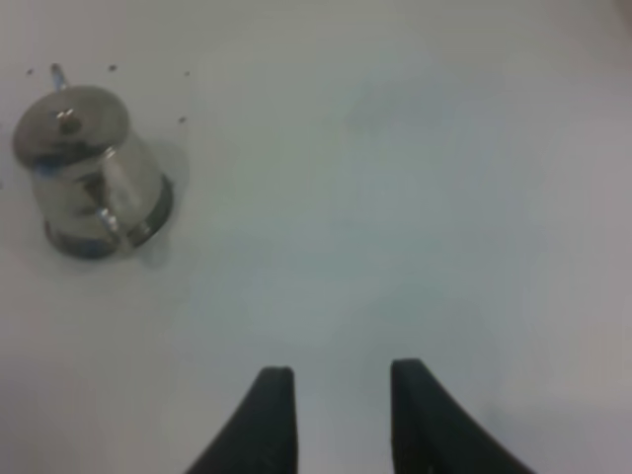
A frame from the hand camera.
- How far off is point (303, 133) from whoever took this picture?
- 511 millimeters
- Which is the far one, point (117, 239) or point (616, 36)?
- Point (616, 36)
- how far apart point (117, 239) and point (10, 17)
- 330 millimeters
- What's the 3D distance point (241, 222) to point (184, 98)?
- 150 millimeters
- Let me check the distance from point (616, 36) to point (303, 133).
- 322 millimeters
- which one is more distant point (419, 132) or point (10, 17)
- Point (10, 17)
